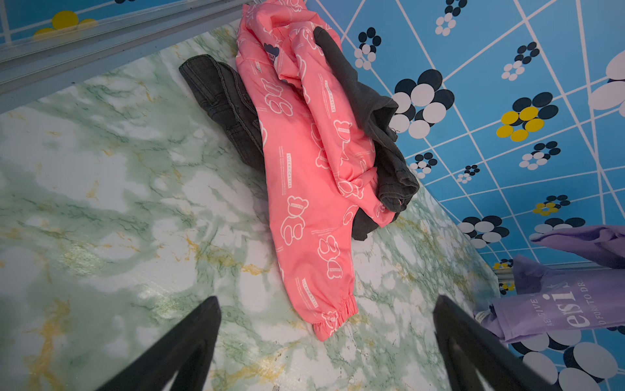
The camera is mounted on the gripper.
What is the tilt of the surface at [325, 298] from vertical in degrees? 82
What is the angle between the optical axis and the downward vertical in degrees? 41
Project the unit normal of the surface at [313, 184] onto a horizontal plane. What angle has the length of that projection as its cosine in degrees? 59
